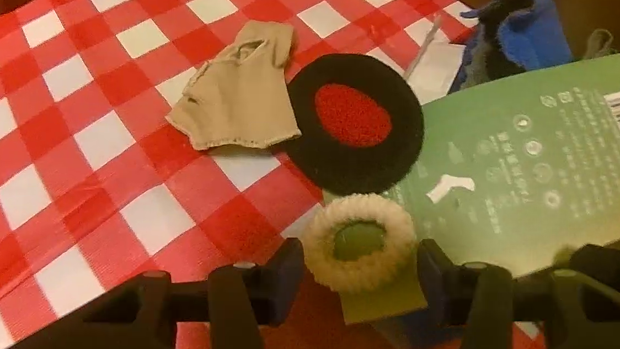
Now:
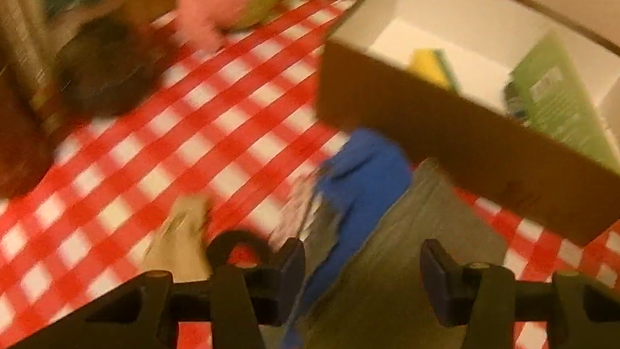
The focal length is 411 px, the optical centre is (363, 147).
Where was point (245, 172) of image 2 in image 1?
[343, 16]
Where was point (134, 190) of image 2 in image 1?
[179, 11]
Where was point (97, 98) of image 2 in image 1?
out of view
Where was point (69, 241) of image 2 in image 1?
[64, 68]
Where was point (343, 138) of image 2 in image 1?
[464, 8]
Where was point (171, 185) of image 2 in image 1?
[236, 11]
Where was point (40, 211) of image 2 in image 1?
[30, 29]
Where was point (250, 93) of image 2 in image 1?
out of view
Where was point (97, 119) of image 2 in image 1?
out of view
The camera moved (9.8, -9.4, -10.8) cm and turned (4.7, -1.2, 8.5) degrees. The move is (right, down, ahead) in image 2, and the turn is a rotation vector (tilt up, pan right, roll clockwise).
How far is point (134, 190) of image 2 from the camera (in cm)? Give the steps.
Match in image 1: (179, 11)
Lens distortion: too large to triangulate
Estimated depth ≈ 36.1 cm
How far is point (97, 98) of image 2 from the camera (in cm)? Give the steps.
Match in image 1: out of view, so can't triangulate
Estimated depth ≈ 37.0 cm
